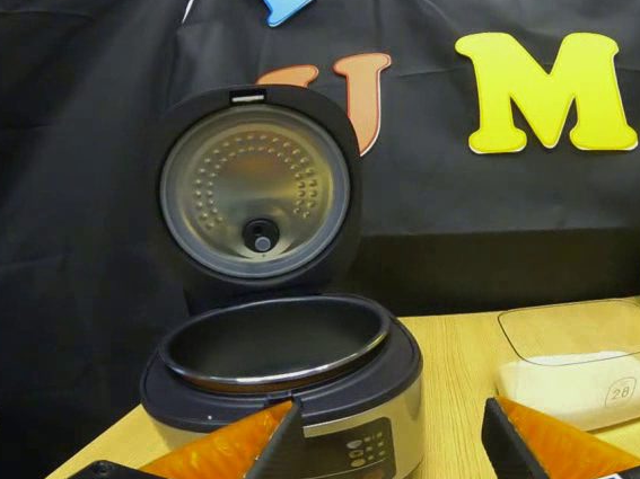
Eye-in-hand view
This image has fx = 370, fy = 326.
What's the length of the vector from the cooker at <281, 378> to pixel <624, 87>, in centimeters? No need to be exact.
I'd say 71 cm.
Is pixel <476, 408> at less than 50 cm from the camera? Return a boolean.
true
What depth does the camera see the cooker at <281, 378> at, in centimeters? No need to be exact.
About 19 cm.
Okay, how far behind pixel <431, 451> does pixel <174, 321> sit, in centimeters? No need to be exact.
That's about 55 cm.
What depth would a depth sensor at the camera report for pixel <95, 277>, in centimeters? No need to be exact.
The depth is 69 cm.
